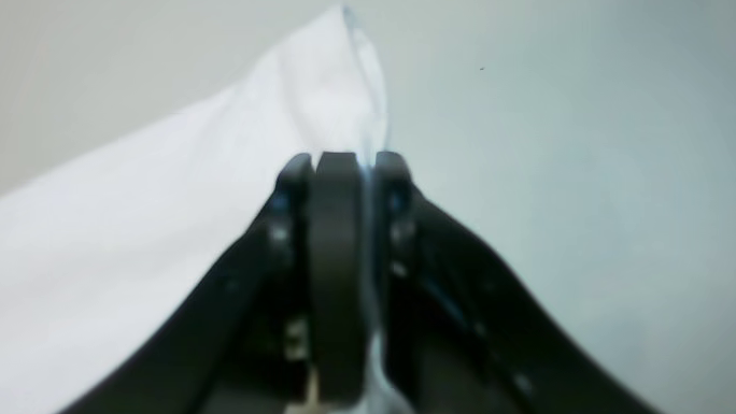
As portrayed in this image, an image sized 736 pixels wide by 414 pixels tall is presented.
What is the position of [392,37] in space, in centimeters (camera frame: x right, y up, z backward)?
(0.9, 6.4, -22.3)

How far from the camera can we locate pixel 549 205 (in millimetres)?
198

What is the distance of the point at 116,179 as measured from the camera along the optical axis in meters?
0.21

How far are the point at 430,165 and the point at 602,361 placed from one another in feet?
0.28

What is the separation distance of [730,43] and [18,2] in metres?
0.27

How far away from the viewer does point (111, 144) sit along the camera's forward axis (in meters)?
0.22

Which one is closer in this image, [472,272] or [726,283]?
[472,272]

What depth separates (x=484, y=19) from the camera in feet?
0.73

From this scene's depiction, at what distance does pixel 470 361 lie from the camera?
75mm

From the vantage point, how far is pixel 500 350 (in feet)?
0.23

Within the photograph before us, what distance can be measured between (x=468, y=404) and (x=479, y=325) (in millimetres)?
11

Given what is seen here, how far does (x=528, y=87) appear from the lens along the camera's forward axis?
21.2cm

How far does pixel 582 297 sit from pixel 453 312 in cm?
12.5

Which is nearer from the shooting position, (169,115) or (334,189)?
(334,189)

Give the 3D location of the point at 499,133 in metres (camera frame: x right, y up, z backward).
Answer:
(0.047, 0.026, -0.208)

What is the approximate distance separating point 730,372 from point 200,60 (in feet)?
0.70

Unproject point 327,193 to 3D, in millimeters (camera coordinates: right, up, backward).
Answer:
(-7, 2, -98)

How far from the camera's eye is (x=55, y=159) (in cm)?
22.2

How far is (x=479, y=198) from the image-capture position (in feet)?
0.66

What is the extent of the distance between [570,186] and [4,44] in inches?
8.76
